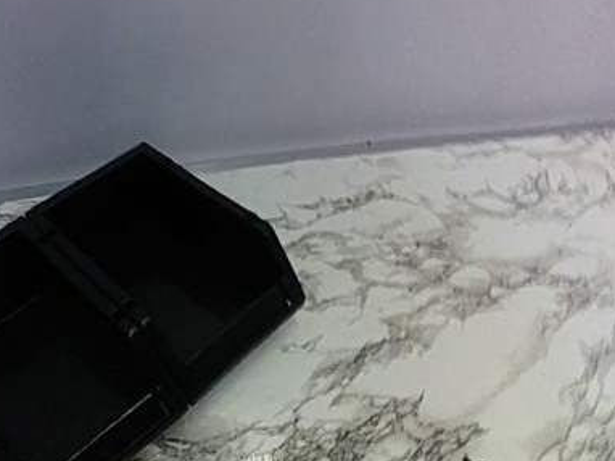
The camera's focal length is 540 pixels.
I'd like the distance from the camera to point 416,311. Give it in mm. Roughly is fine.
446
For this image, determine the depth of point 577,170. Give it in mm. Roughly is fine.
620
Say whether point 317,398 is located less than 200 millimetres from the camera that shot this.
nope
